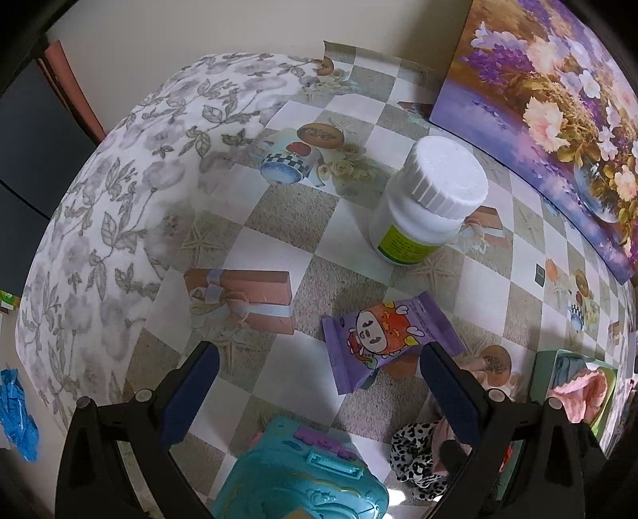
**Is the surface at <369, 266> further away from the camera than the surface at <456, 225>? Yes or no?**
Yes.

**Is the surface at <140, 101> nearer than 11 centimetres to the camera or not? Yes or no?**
No.

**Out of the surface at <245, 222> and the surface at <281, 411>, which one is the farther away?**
The surface at <245, 222>.

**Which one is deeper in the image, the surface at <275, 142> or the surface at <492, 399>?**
The surface at <275, 142>.

